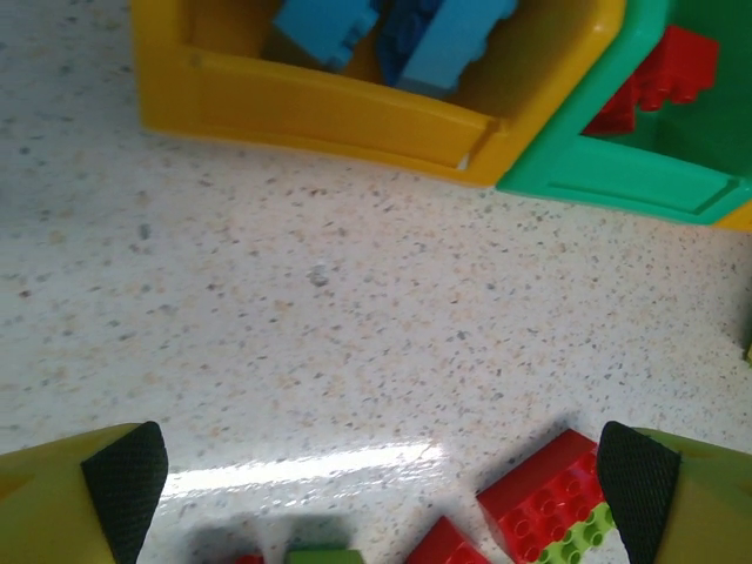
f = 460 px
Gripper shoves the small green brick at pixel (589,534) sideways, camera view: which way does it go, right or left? right
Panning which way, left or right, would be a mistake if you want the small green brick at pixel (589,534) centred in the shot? left
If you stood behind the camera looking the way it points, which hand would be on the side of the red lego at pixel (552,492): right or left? right
